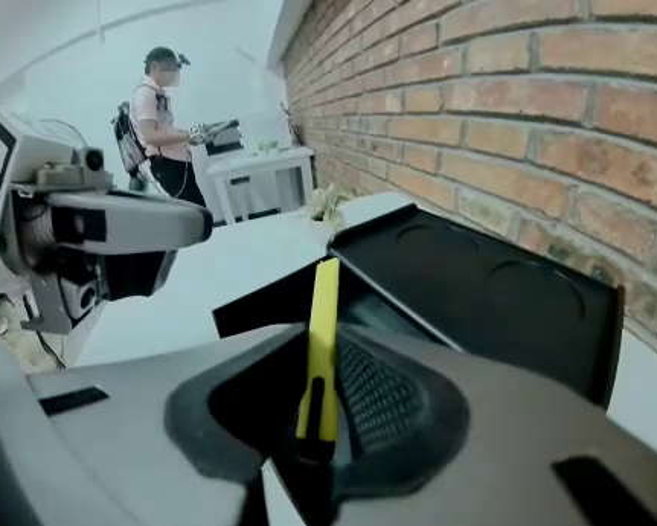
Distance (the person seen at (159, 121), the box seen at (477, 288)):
145.5cm
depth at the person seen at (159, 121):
89.4cm
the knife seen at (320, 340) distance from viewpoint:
11.5cm
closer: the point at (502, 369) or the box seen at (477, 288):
the point at (502, 369)
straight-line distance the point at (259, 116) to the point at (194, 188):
58.7cm
